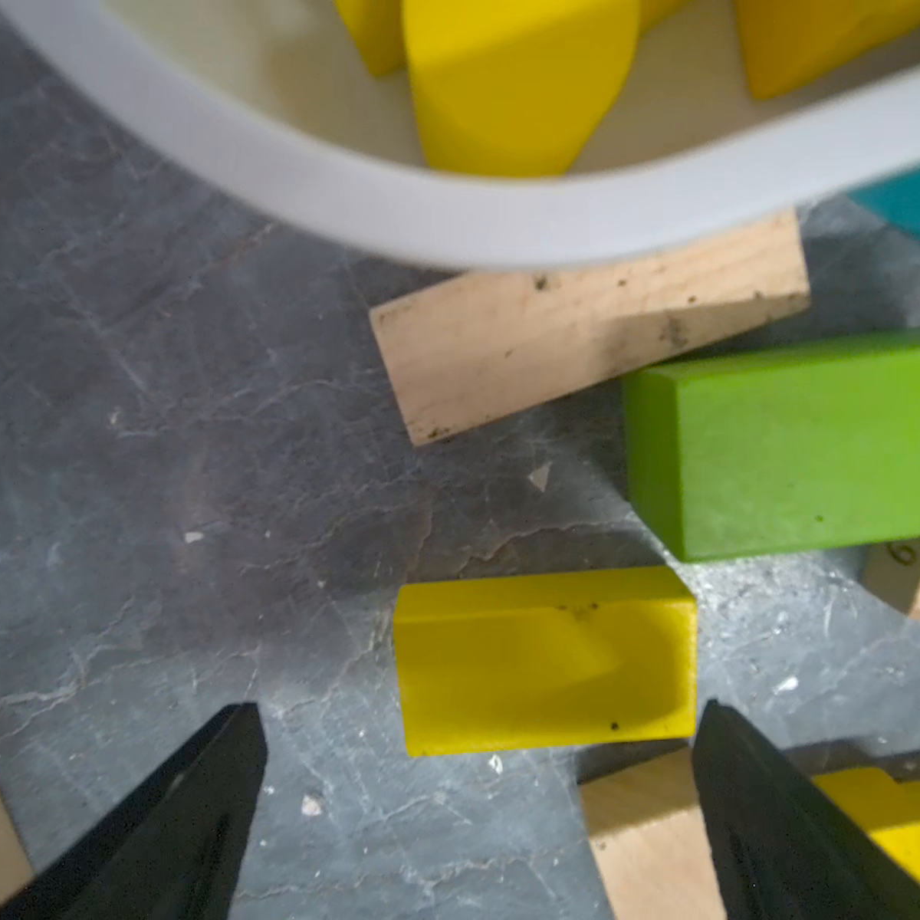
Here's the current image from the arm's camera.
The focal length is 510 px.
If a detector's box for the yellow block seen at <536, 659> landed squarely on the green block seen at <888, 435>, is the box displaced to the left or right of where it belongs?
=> Right.
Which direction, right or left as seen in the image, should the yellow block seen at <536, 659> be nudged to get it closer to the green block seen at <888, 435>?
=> Right.
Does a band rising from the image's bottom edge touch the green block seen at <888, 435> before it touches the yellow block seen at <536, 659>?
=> No.
